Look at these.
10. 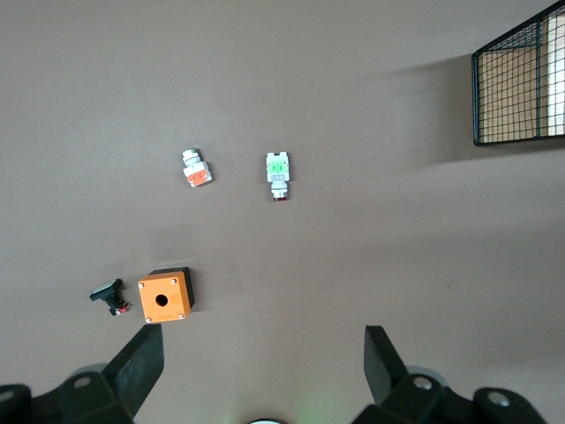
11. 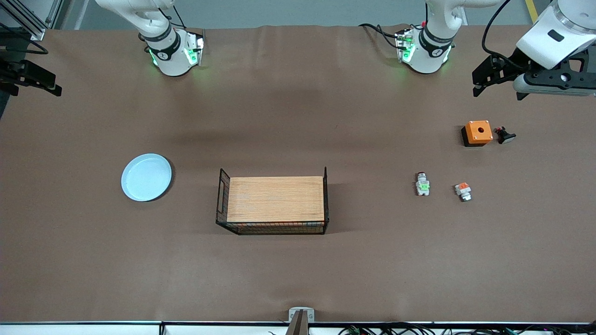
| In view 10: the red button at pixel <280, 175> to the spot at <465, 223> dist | 35.1 centimetres |
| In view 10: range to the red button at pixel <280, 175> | 58.5 centimetres |
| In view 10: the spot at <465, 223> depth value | 62.2 centimetres |
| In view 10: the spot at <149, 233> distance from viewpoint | 63.6 centimetres |
